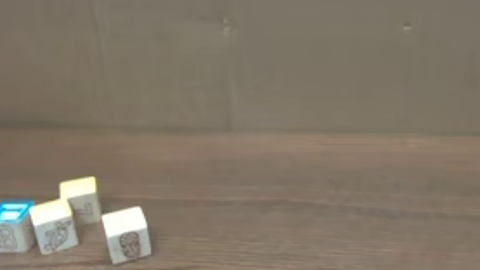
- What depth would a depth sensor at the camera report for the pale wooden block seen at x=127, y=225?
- That's 0.429 meters.
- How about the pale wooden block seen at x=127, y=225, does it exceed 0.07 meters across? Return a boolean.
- false
